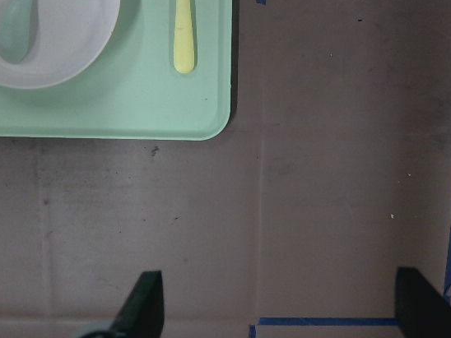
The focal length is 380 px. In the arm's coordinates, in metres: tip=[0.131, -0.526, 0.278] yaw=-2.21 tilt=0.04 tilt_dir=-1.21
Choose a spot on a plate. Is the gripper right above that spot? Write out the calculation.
Plate: pixel (74, 25)
Spot straight below the gripper: (254, 173)
Error right in the image ≈ -0.189 m
Error up in the image ≈ 0.166 m
Image right, in the arm's axes = (cos(yaw), sin(yaw)) = (cos(-2.21), sin(-2.21)) = (-0.597, -0.803)
Image up, in the arm's axes = (-sin(yaw), cos(yaw)) = (0.803, -0.597)
Move = error right × image right + error up × image up = -0.189 × (-0.597, -0.803) + 0.166 × (0.803, -0.597) = (0.246, 0.053) m
New position = tip + move = (0.131, -0.526) + (0.246, 0.053) = (0.377, -0.473) m
Length of the move = √(0.246² + 0.053²) = 0.252 m
Lined up (within 0.02 m)? 0.252 ≥ 0.02, so no
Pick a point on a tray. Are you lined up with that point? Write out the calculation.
Tray: pixel (148, 113)
Spot straight below the gripper: (254, 173)
Error right in the image ≈ -0.116 m
Error up in the image ≈ 0.071 m
Image right, in the arm's axes = (cos(yaw), sin(yaw)) = (cos(-2.21), sin(-2.21)) = (-0.597, -0.803)
Image up, in the arm's axes = (-sin(yaw), cos(yaw)) = (0.803, -0.597)
Move = error right × image right + error up × image up = -0.116 × (-0.597, -0.803) + 0.071 × (0.803, -0.597) = (0.126, 0.051) m
New position = tip + move = (0.131, -0.526) + (0.126, 0.051) = (0.257, -0.475) m
Length of the move = √(0.126² + 0.051²) = 0.136 m
Lined up (within 0.02 m)? 0.136 ≥ 0.02, so no
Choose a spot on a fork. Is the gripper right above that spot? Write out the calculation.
Fork: pixel (183, 14)
Spot straight below the gripper: (254, 173)
Error right in the image ≈ -0.073 m
Error up in the image ≈ 0.175 m
Image right, in the arm's axes = (cos(yaw), sin(yaw)) = (cos(-2.21), sin(-2.21)) = (-0.597, -0.803)
Image up, in the arm's axes = (-sin(yaw), cos(yaw)) = (0.803, -0.597)
Move = error right × image right + error up × image up = -0.073 × (-0.597, -0.803) + 0.175 × (0.803, -0.597) = (0.184, -0.046) m
New position = tip + move = (0.131, -0.526) + (0.184, -0.046) = (0.315, -0.572) m
Length of the move = √(0.184² + (-0.046)²) = 0.190 m
Lined up (within 0.02 m)? 0.190 ≥ 0.02, so no
